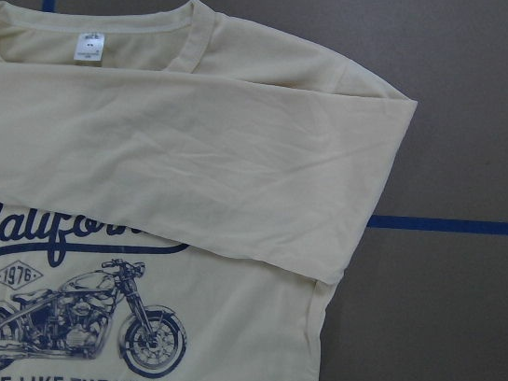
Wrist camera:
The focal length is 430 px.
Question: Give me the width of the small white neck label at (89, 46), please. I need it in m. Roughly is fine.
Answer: 0.02m

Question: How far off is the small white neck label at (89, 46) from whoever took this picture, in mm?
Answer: 346mm

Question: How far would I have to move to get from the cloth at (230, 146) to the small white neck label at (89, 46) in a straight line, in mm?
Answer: 139mm

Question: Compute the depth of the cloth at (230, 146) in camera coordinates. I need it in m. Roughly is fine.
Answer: 0.34m

